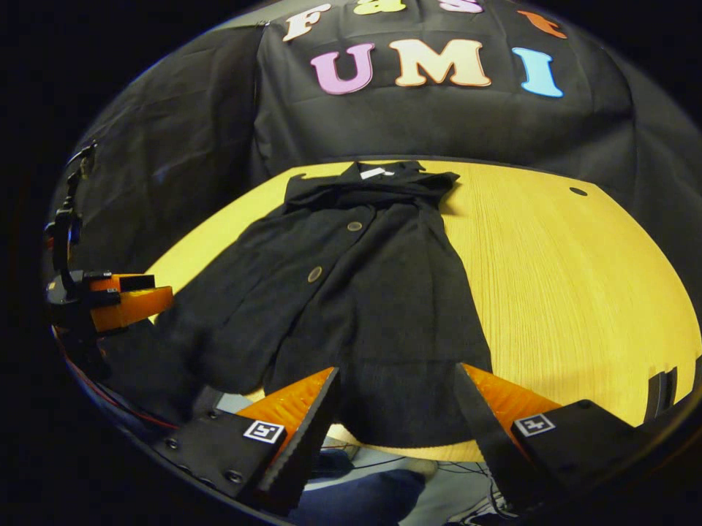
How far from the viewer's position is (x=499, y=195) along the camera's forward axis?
1.336 ft

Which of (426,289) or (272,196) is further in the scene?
(272,196)

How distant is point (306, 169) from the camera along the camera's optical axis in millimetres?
781

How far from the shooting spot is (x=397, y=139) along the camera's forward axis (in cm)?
84.6

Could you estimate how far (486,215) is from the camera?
1.144 ft

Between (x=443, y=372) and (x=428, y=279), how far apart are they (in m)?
0.113

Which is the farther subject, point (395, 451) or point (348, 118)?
point (348, 118)

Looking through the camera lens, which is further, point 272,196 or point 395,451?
point 272,196

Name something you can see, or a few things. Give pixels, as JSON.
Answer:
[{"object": "dark blue trouser leg", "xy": [365, 501]}]

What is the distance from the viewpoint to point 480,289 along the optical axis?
0.740 ft

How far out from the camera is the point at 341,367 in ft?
0.598

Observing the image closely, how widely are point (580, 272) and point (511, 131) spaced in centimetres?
76.7

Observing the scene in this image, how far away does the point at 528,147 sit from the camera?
24.76 inches

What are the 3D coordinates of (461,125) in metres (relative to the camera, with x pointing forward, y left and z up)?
(0.702, -0.380, 0.606)

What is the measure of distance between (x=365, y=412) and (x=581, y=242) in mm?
406

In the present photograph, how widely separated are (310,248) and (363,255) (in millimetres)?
79

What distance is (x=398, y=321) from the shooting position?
209 mm

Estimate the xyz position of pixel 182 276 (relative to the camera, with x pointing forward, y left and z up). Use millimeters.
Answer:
(352, 305, -17)
